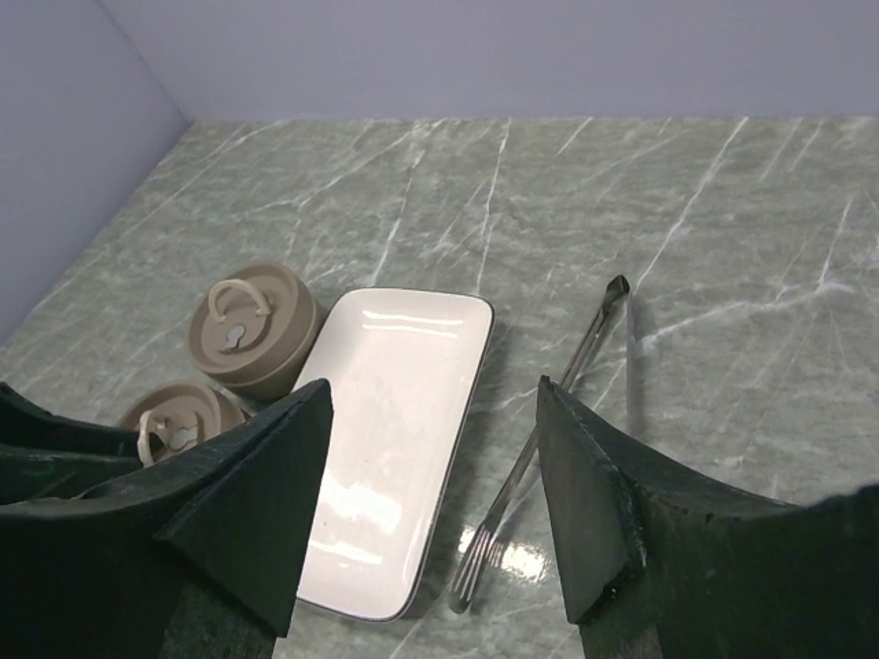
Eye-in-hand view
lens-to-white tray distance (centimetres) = 46
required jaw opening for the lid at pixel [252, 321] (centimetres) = 11
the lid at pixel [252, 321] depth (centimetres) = 46
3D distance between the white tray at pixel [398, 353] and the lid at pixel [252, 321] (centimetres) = 13
